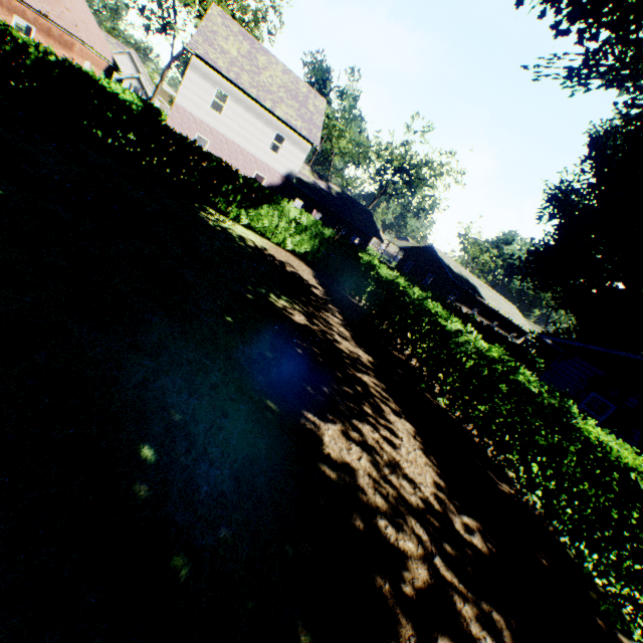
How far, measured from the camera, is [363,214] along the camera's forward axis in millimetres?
34156

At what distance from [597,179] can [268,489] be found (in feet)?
110

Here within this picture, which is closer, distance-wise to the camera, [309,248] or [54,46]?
[309,248]

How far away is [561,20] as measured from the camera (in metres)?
7.86

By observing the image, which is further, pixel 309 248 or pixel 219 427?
pixel 309 248

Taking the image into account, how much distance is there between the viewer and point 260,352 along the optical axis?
6.16 m

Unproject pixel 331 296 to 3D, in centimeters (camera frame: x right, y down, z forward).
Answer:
(41, -107, 1394)

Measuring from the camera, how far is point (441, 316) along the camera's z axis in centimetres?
1018

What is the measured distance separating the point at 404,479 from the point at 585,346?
1469 cm

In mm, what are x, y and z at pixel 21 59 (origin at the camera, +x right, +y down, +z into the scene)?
(-10800, -9425, 11578)

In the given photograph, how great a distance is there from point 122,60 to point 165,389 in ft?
245

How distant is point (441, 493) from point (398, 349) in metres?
6.54

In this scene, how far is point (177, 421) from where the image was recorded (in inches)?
144

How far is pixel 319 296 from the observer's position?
12.8 metres

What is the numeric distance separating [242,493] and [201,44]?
1175 inches

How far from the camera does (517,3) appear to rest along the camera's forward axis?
6.21 meters

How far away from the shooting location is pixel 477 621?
11.9 feet

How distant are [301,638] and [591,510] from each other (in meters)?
5.67

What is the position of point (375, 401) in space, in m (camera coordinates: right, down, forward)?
(1.20, 1.78, 7.18)

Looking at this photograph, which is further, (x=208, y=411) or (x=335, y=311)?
(x=335, y=311)

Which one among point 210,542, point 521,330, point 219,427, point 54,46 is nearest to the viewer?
point 210,542

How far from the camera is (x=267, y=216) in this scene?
16.1m

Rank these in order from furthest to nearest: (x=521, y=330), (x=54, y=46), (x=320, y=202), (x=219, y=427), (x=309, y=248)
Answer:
1. (x=521, y=330)
2. (x=320, y=202)
3. (x=54, y=46)
4. (x=309, y=248)
5. (x=219, y=427)
